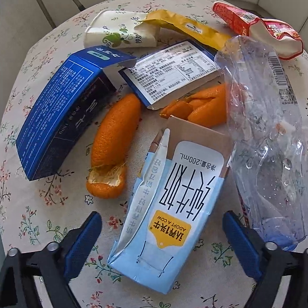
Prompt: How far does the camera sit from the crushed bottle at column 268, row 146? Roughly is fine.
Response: Roughly 4 inches

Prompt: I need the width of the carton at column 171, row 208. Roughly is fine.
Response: Roughly 2 inches

